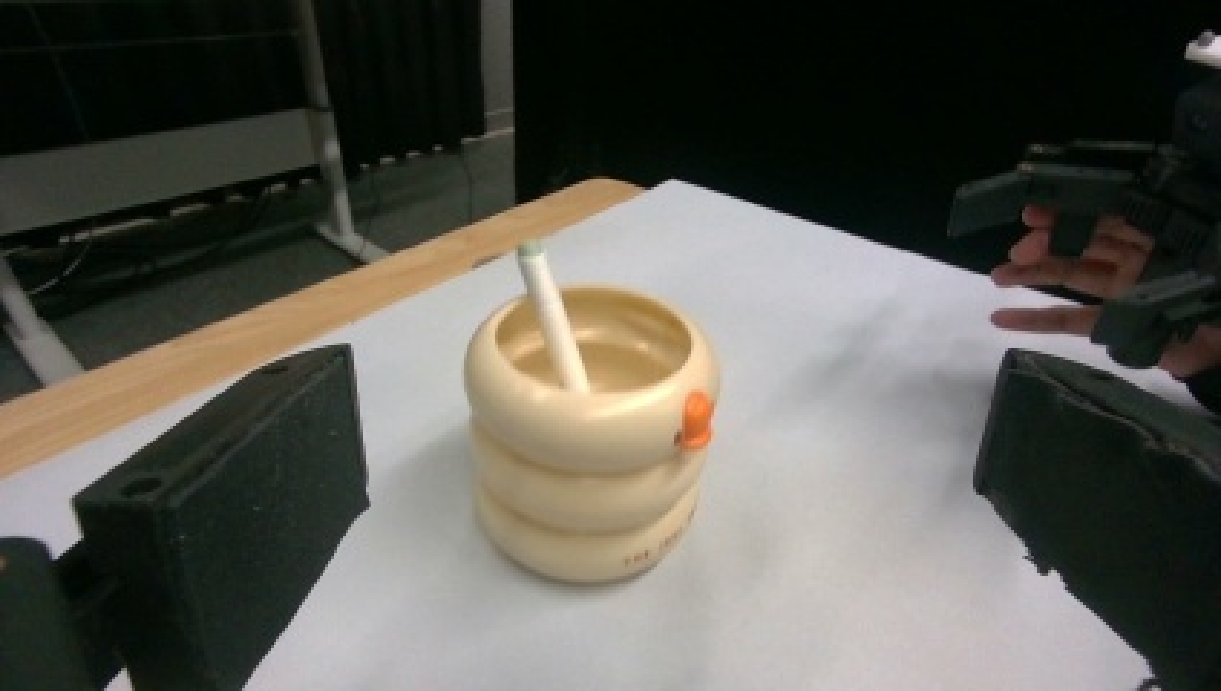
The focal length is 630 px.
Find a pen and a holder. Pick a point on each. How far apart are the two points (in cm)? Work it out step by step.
Pen: at (551, 318), depth ≈ 22.9 cm
Holder: at (591, 433), depth ≈ 21.8 cm
Difference in the image plane ≈ 4.3 cm
Depth difference = 22.9 - 21.8 = 1.1 cm
Total distance = √(difference in the image plane² + depth difference²) = √(4.3² + 1.1²) = 4.4 cm
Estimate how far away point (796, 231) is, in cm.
59.2
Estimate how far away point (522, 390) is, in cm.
22.2
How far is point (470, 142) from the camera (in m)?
2.679
